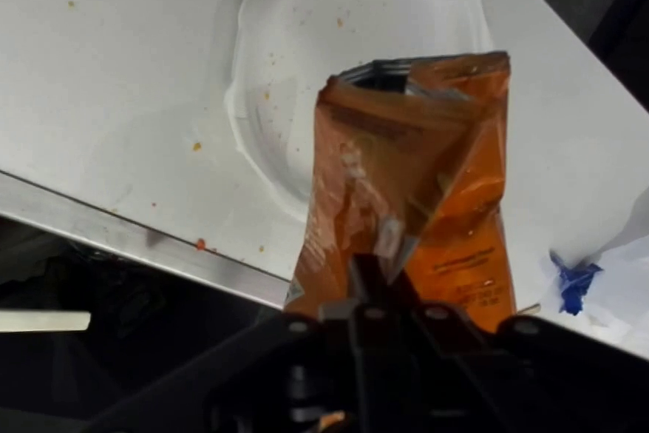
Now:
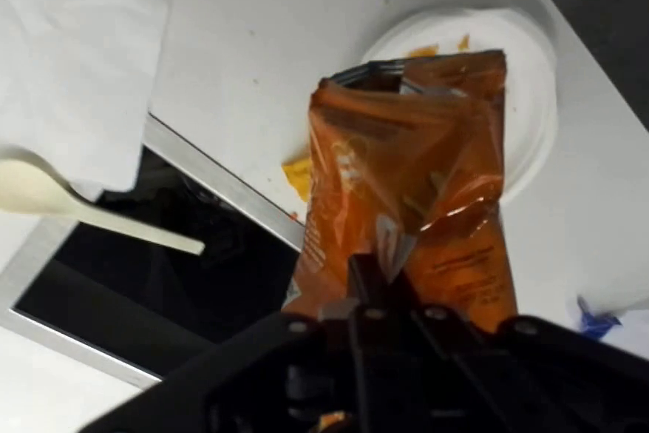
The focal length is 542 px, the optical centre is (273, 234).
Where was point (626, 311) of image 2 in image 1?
[601, 253]
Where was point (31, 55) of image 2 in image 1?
out of view
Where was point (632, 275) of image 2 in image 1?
[599, 213]
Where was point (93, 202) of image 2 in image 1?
out of view
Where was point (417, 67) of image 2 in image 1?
moved
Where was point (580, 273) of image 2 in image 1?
[549, 225]
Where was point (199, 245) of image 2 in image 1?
[86, 317]
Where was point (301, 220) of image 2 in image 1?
[213, 246]
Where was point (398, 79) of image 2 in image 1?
moved
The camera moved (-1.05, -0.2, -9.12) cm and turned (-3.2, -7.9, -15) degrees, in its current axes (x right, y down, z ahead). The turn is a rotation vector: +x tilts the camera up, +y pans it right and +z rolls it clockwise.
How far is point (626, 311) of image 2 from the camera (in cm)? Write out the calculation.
Same point in image 1: (601, 253)
Lens distortion: small
Corrected for the turn = (601, 253) rotated by (3.2, 7.9, 15) degrees = (696, 326)
Shift in x = 696 - 626 = 70 px
Pixels from centre = 696 - 273 = 423 px
Depth = (focal length * move right - pixels from centre * move ahead) / shift = (542 * (-1.05) - 423 * (-9.12)) / 70 = (-569.1 - (-3857.76)) / 70 = 3288.66 / 70 = 47.0 cm
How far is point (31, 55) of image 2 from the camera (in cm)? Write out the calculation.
Same point in image 1: out of view, so can't triangulate
Estimated depth ~ 28.8 cm
